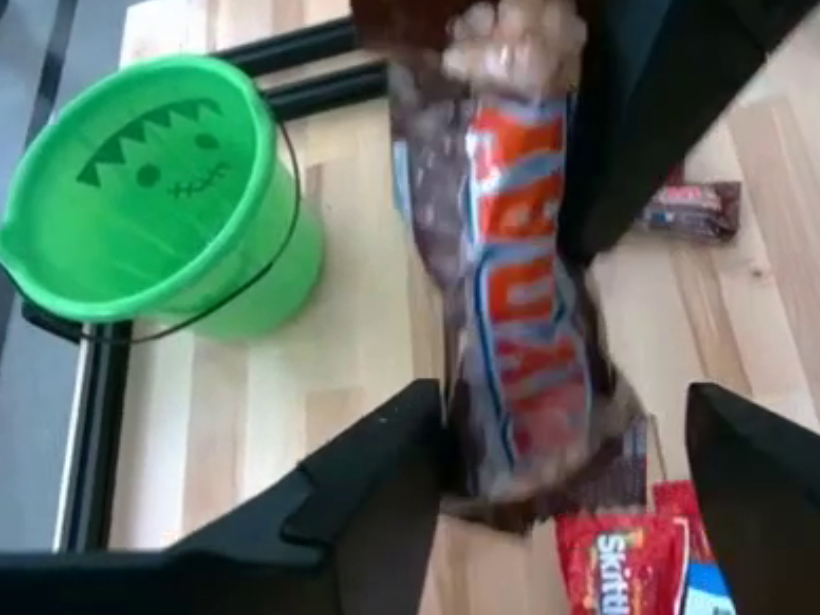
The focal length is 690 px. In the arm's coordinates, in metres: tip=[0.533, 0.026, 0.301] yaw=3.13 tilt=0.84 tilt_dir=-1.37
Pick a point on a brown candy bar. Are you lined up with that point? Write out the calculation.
Brown candy bar: pixel (520, 286)
Spot straight below the gripper: (568, 411)
Offset right in the picture ≈ -0.001 m
Offset up in the picture ≈ 0.007 m
Picture right, in the arm's axes = (cos(yaw), sin(yaw)) = (cos(3.13), sin(3.13)) = (-1.000, 0.012)
Picture up, in the arm's axes = (-sin(yaw), cos(yaw)) = (-0.012, -1.000)
Move = offset right × picture right + offset up × picture up = -0.001 × (-1.000, 0.012) + 0.007 × (-0.012, -1.000) = (0.001, -0.007) m
Target = tip + move = (0.533, 0.026) + (0.001, -0.007) = (0.534, 0.019) m
Length of the move = √(0.001² + (-0.007)²) = 0.007 m
Lined up (within 0.02 m)? 0.007 < 0.02, so yes
